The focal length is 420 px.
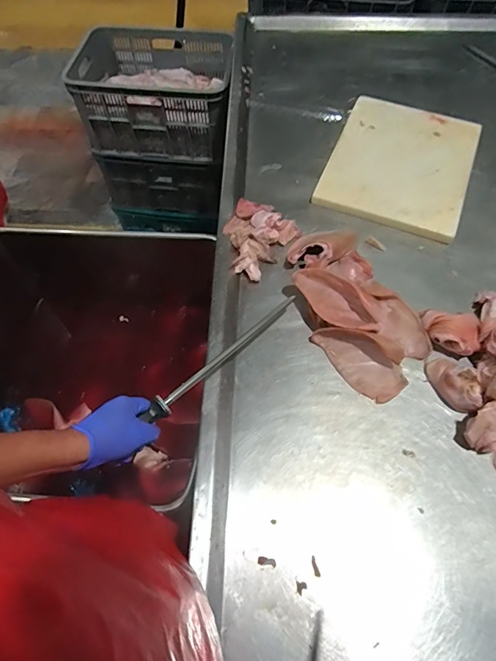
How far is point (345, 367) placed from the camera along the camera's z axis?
0.730 m

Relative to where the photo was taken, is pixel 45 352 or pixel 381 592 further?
pixel 45 352

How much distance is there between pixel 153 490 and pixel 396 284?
77.7cm

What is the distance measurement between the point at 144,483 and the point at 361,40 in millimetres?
1342

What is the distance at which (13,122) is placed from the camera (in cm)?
231.6

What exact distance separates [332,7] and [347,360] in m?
1.121

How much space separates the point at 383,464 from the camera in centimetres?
66.7

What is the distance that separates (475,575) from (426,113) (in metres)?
0.969

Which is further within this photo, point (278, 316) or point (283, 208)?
point (283, 208)

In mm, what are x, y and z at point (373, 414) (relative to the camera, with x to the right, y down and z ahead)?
(211, 141, 703)

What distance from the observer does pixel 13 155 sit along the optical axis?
2.234m

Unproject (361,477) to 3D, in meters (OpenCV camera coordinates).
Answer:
(0.179, 0.233, 0.659)

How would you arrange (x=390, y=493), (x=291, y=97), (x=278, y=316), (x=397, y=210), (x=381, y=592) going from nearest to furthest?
(x=381, y=592)
(x=390, y=493)
(x=278, y=316)
(x=397, y=210)
(x=291, y=97)

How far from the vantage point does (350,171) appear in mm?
909

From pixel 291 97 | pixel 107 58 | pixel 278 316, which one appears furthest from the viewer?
pixel 107 58

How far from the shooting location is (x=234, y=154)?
94.8 cm

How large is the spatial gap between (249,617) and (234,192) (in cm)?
77.9

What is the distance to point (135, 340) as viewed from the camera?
128.6cm

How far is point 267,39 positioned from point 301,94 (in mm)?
213

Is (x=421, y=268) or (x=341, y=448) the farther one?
(x=421, y=268)

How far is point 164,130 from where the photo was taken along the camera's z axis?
135.7 centimetres

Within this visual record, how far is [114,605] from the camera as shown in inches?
9.79

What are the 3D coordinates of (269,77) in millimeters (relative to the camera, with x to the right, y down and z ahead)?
(55, -661, 1089)
